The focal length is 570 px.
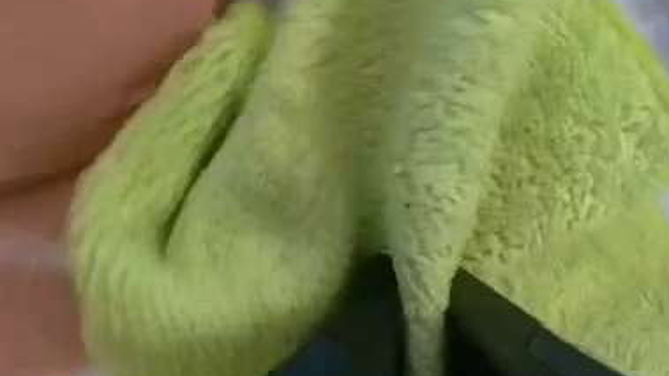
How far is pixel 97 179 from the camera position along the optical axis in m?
0.11

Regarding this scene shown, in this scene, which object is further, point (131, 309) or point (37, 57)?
point (37, 57)

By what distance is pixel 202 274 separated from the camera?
102 millimetres

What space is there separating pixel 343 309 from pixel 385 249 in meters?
0.02

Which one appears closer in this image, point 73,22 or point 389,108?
point 389,108

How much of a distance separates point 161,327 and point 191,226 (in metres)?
0.02

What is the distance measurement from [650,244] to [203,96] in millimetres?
100

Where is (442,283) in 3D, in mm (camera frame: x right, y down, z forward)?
(17, 15, 87)

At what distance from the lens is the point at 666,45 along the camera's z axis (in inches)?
5.59

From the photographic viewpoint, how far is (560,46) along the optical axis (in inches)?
4.41

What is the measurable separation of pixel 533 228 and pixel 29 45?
10.9cm

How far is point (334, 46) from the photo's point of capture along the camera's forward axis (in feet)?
0.34

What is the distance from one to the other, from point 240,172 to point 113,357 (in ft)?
0.13

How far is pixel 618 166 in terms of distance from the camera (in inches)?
4.57

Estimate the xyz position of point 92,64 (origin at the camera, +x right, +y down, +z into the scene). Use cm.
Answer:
(-5.0, -2.5, 12.0)

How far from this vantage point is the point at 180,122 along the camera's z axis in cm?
10.9

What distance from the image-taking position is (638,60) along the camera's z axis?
0.12 metres

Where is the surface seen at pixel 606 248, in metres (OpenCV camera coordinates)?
(0.059, 0.013, 0.121)

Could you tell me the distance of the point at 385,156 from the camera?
9.8cm
